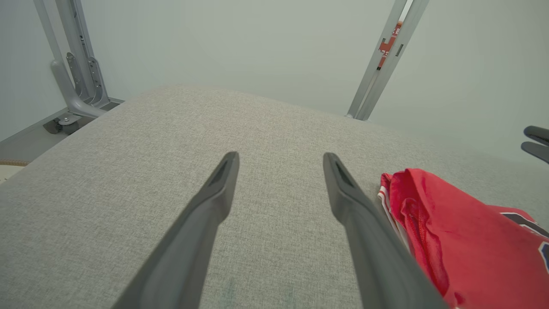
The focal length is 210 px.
I'd like the distance from the camera to point x=106, y=283.
=> 15.4 centimeters or so.
Estimate the true distance between point x=498, y=111 and point x=325, y=271.
=> The distance is about 88.4 centimeters.
How far apart, point to point, are point x=90, y=43 and point x=106, y=283?
=> roughly 93.1 centimeters
Give me the depth of point x=49, y=15.
=> The depth is 59.9 centimeters.
